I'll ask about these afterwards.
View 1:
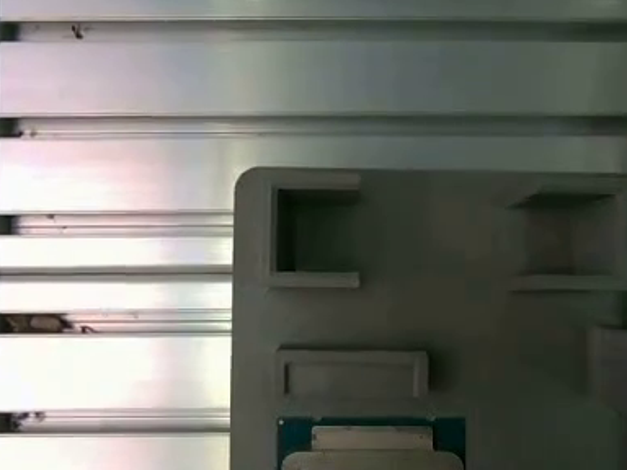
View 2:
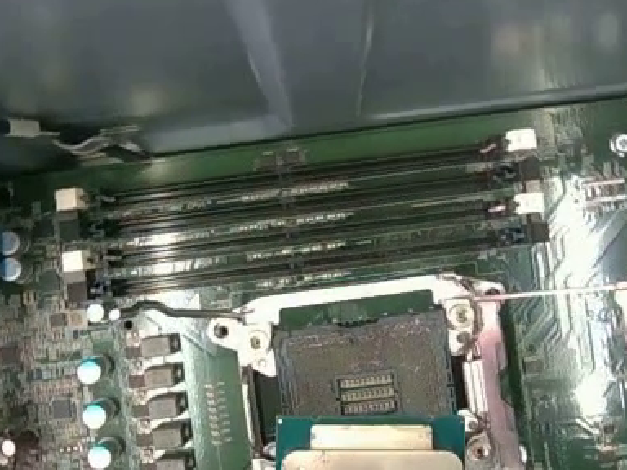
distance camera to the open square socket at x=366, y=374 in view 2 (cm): 21.8
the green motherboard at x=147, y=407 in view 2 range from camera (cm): 22.1
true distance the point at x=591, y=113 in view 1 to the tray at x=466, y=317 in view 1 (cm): 9.9
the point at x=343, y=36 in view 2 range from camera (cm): 14.2
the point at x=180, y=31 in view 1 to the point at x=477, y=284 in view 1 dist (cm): 15.8
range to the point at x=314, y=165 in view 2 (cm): 22.4
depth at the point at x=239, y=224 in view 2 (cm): 22.4
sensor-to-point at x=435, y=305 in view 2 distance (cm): 21.9
